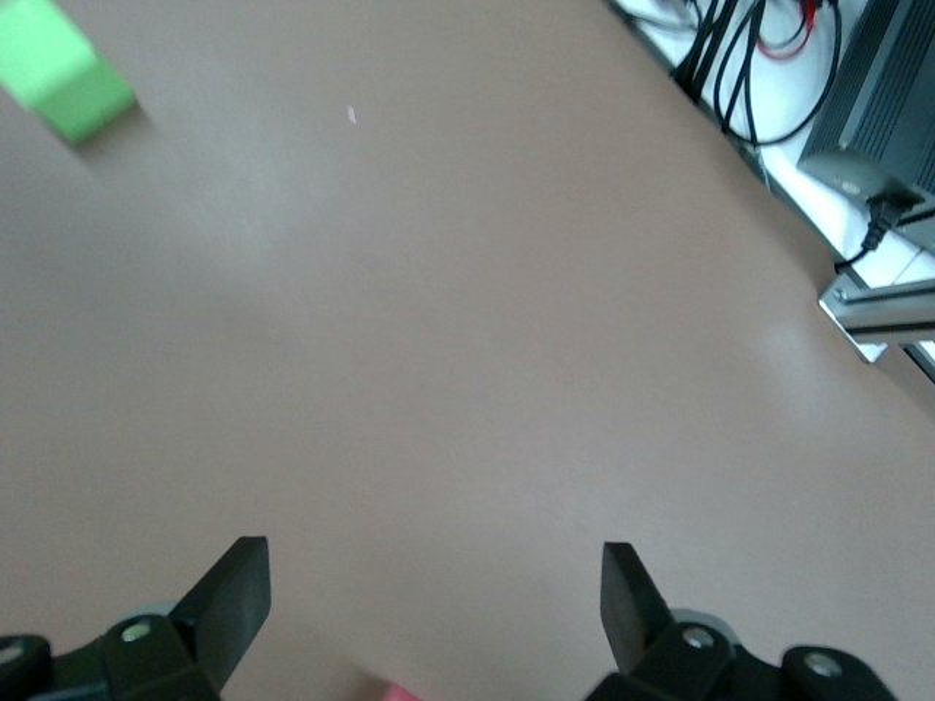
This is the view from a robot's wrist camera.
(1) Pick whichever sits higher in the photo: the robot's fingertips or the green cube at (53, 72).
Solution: The green cube at (53, 72).
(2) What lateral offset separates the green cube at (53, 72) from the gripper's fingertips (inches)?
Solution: Left by 11 inches.
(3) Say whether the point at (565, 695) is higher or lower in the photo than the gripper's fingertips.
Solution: Lower.
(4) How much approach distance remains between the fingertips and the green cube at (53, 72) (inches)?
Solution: 9 inches.
